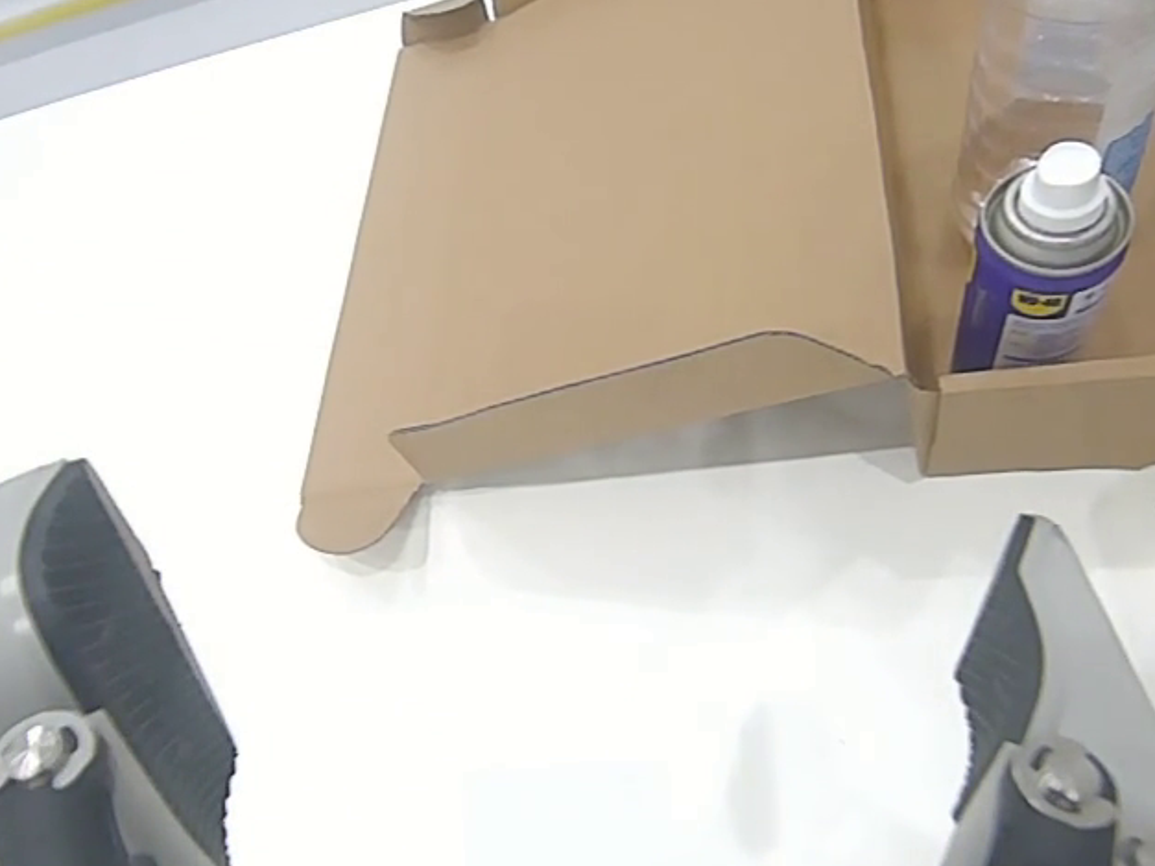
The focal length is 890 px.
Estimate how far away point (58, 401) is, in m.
0.50
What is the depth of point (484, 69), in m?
0.50
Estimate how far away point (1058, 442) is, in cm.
31.0
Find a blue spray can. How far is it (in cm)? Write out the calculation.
Position in the image: (1050, 242)
Edges: (975, 248), (1111, 275)
Apparent size = √((1111 − 975)² + (275 − 248)²) = 139 px
Physical size ≈ 4.0 cm
Distance from the camera = focal length × physical size ÷ apparent size = 890 × 4.0 ÷ 139 = 25.6 cm
